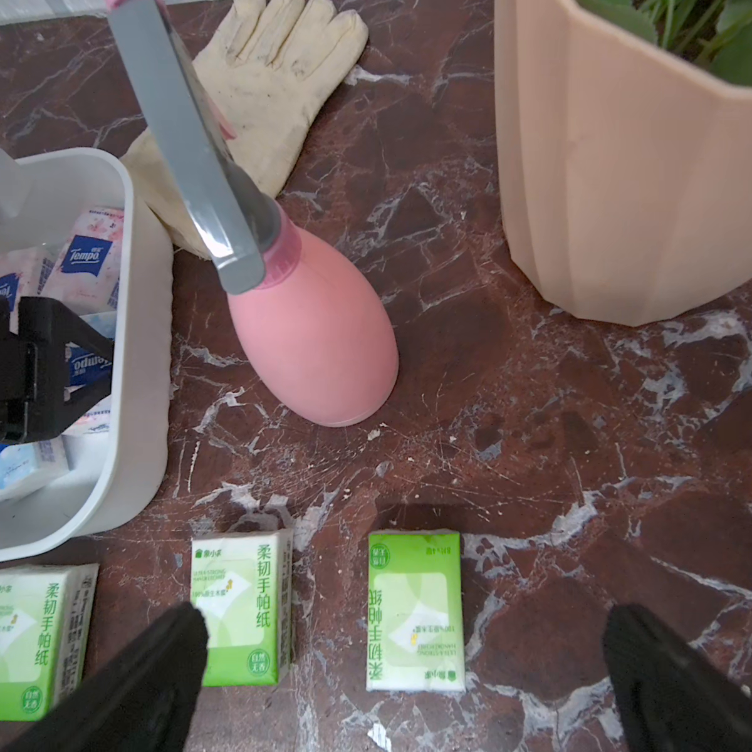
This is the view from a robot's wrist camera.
Pushing the pink spray bottle to the cream glove moves it, in depth from the camera, farther
Distance to the camera of the green pack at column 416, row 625, compared with the cream glove: closer.
Side of the gripper the pink spray bottle is on (as seen in the image): left
Gripper direction (vertical, image) to get away from the green pack: up.
With respect to the fingertips, the cream glove shows up on the left side of the frame.
Left/right direction to push the cream glove to the green pack: right.
